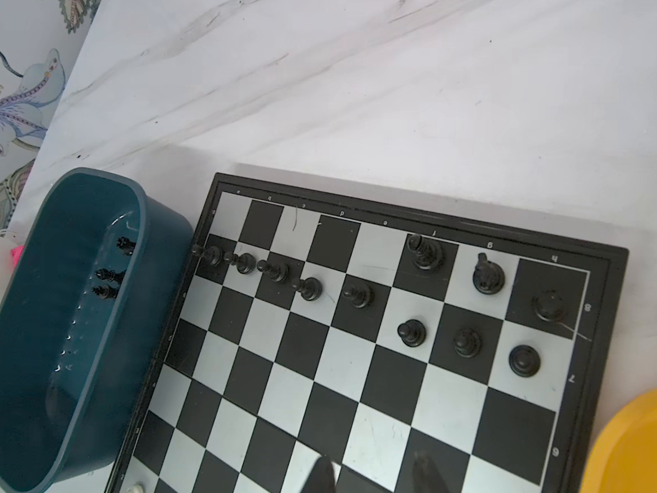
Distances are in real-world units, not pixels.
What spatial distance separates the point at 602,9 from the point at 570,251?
0.165 m

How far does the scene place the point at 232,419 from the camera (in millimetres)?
279

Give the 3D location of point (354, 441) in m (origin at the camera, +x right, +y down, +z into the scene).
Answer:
(0.017, 0.113, 0.230)

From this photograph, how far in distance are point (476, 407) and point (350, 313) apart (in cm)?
9.5

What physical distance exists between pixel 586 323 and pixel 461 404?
0.078 m

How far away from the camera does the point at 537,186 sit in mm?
232

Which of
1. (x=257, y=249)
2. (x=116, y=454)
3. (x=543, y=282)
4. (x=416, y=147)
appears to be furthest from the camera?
(x=116, y=454)

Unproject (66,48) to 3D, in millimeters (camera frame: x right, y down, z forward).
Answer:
(-396, -283, 638)

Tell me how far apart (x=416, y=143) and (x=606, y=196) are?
5.18 inches

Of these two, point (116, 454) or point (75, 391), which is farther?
point (75, 391)

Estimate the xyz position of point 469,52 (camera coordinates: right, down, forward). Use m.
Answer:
(0.108, -0.138, 0.282)

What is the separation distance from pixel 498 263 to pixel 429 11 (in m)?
0.214

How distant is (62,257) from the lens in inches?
16.29

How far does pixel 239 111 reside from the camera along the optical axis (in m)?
0.396

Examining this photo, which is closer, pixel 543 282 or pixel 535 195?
pixel 543 282

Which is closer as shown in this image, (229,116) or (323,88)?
(323,88)

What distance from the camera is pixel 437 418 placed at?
0.684 feet

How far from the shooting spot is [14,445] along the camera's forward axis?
0.363 meters

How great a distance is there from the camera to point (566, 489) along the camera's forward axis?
0.170 metres

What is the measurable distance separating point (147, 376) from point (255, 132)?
22.5 cm

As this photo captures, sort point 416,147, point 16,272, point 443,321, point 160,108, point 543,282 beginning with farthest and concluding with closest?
point 160,108 > point 16,272 > point 416,147 > point 443,321 > point 543,282

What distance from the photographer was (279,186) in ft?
1.027

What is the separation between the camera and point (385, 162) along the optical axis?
29.5cm
